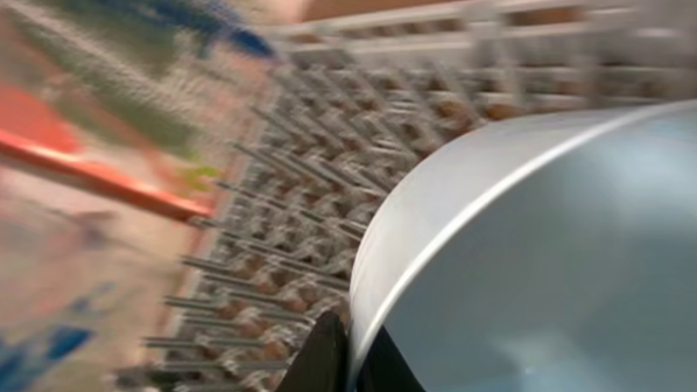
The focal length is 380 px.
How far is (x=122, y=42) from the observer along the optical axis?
0.48 m

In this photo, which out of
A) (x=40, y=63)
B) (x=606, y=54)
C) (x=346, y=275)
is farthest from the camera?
(x=40, y=63)

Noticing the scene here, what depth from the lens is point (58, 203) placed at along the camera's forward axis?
0.47m

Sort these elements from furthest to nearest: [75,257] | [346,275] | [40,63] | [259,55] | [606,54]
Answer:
[259,55] > [75,257] > [40,63] > [346,275] > [606,54]

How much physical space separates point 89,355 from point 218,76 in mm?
459

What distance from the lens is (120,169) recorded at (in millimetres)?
521

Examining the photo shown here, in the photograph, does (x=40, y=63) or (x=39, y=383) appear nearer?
(x=40, y=63)

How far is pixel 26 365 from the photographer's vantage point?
0.49 m

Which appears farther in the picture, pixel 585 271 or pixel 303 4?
pixel 303 4

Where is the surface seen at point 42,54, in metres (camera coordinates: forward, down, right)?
(0.429, -0.165, -0.356)

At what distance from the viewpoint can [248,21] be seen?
0.60m

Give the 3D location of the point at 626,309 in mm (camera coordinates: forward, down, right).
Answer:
(136, 41, 100)

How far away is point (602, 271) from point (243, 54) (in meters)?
0.60

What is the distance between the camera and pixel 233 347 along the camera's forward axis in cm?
45.6

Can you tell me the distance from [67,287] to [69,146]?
0.633 feet

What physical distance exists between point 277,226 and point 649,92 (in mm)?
393

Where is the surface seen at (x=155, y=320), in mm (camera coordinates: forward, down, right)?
(605, 202, -313)

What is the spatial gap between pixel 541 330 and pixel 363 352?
0.10 meters

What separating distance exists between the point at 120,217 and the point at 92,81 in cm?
18.8

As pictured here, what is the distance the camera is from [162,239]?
0.59 m

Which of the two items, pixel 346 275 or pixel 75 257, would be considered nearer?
pixel 346 275

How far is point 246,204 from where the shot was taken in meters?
0.54

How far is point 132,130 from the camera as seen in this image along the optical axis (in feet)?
1.70
